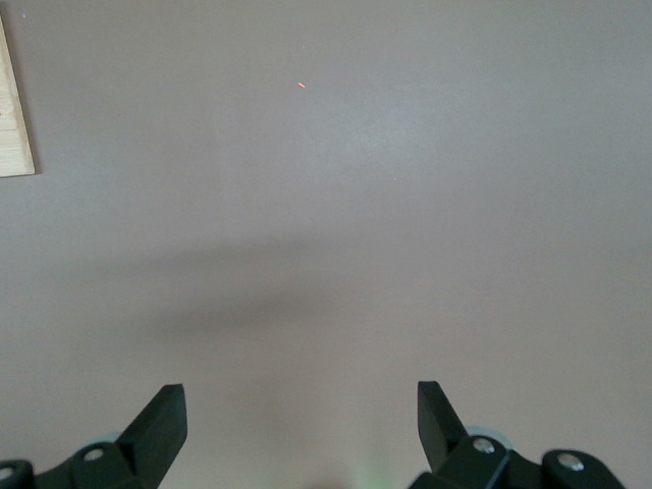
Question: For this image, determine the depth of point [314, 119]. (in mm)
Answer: 587 millimetres

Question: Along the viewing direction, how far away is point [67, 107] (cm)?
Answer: 57.5 centimetres

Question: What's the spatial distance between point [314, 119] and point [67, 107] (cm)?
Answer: 36.4 centimetres

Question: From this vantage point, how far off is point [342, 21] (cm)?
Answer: 56.5 centimetres

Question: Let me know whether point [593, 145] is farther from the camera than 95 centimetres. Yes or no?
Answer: no

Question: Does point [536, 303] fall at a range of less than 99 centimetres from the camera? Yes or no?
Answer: yes

